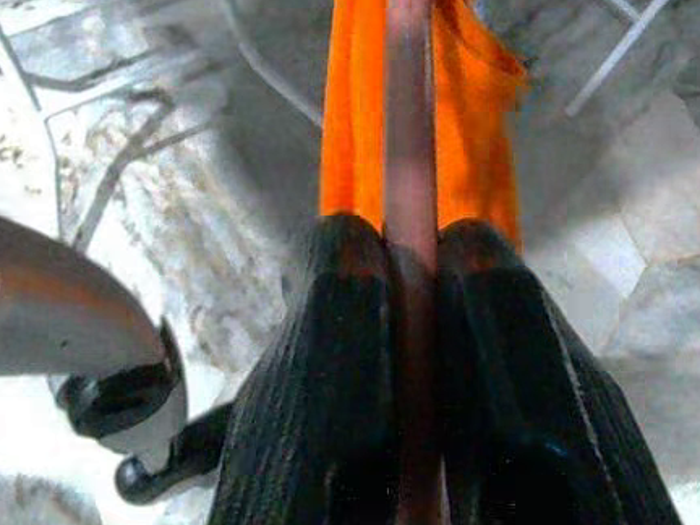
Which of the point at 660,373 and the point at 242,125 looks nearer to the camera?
the point at 660,373

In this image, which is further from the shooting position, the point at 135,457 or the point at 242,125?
the point at 242,125

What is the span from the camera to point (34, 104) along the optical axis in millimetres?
967

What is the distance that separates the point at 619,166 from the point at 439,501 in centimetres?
103.4

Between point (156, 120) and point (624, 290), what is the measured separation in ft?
2.505

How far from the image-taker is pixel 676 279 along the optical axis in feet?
2.963

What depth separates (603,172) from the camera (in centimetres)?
100.5

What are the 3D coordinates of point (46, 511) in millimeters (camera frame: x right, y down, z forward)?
(-365, 299, 804)

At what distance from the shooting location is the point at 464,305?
0.240 feet

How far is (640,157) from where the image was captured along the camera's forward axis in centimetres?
101.9

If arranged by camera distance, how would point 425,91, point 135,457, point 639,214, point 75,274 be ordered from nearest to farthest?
point 425,91, point 75,274, point 135,457, point 639,214

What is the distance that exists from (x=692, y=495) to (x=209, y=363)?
23.79 inches

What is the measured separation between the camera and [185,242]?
0.945 metres

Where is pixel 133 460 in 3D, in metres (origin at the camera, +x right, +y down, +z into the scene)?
(-0.245, 0.226, 0.758)

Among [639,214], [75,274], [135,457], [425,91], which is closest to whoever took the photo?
[425,91]

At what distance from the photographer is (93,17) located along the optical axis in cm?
119.6

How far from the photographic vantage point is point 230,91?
1092 millimetres

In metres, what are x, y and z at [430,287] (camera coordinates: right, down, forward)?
(0.010, 0.003, 0.084)

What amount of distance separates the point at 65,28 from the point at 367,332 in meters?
1.304

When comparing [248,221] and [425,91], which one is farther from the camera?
[248,221]

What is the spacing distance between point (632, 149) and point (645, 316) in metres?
0.299

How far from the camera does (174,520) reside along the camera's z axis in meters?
0.789

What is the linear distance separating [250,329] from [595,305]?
1.535 feet
